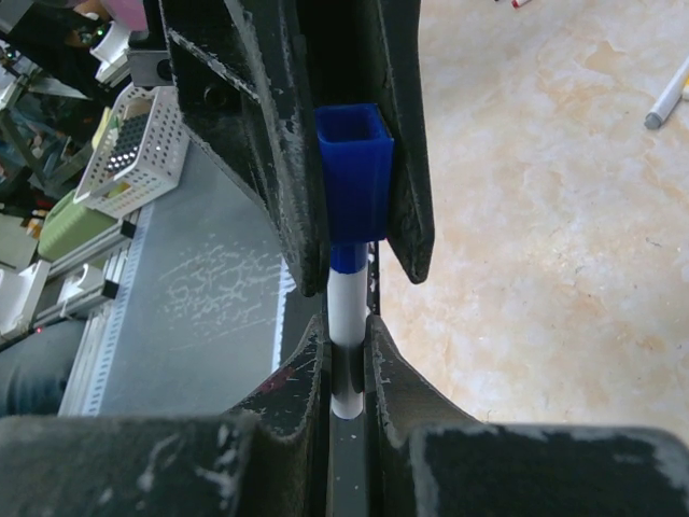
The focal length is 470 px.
Which is further into the scene, the point at <572, 237> or the point at <438, 408>? Answer: point at <572, 237>
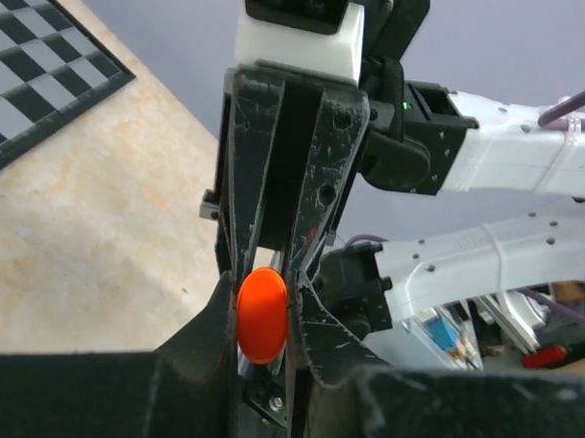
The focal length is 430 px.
Which is further into the scene, the point at <477, 420> or the point at <512, 60>? Answer: point at <512, 60>
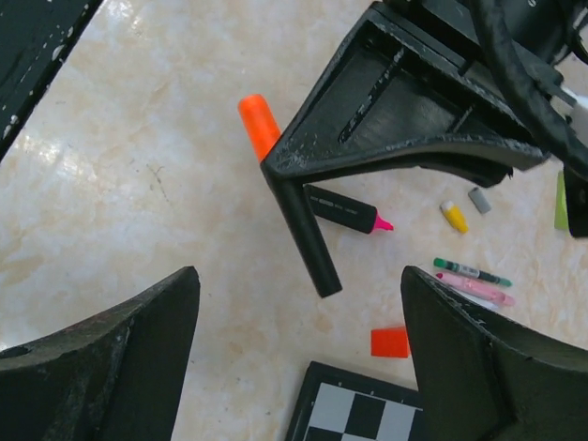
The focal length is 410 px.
Which is further into the scene, the point at <507, 395> or the point at <294, 275>? Answer: point at <294, 275>
